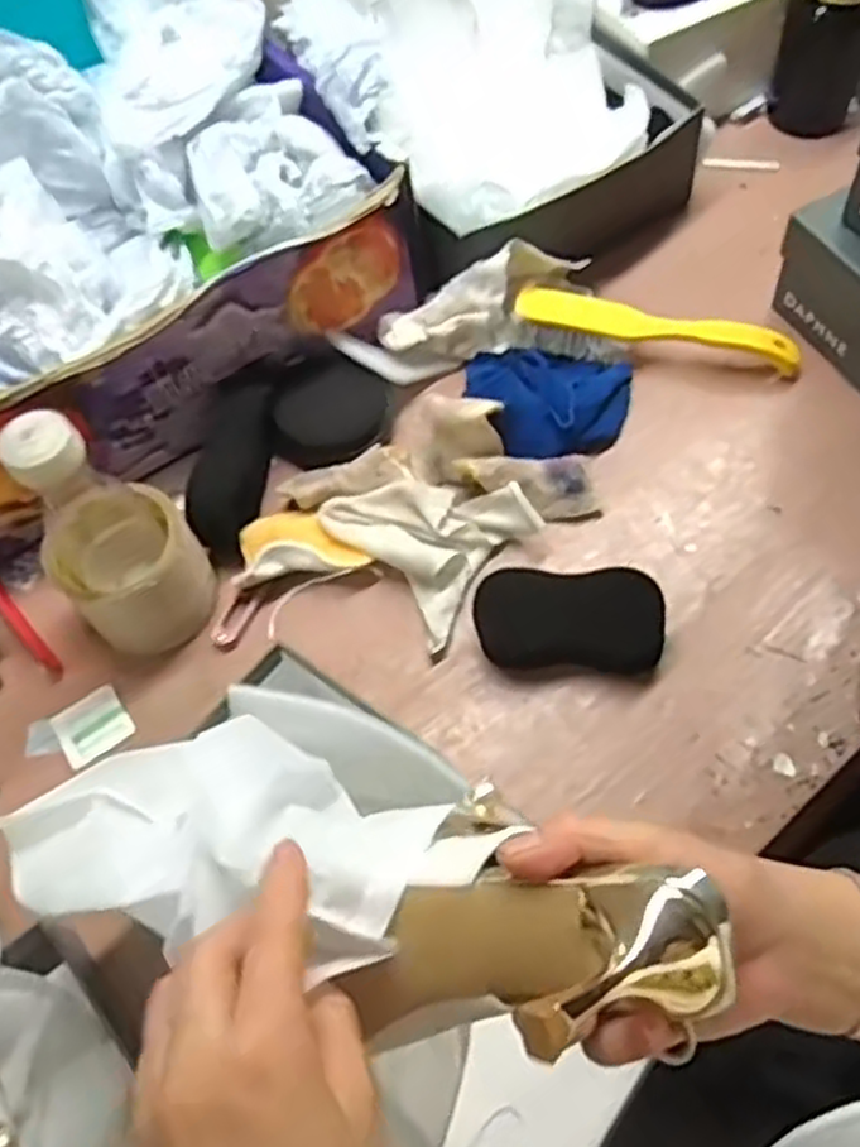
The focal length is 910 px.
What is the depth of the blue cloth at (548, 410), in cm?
70.9
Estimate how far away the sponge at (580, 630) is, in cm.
61.3
